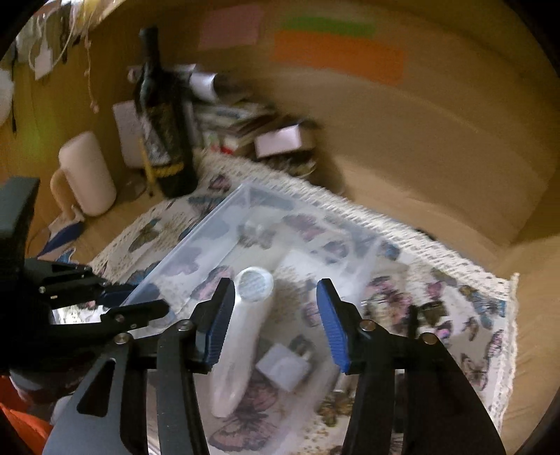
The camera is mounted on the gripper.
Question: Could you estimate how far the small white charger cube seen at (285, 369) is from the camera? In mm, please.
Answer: 151

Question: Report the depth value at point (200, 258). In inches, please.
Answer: 9.8

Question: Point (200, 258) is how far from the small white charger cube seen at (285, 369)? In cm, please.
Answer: 16.0

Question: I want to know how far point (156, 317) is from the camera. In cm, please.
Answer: 14.7

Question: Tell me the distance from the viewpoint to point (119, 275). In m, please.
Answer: 0.227

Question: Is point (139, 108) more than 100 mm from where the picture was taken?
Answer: yes

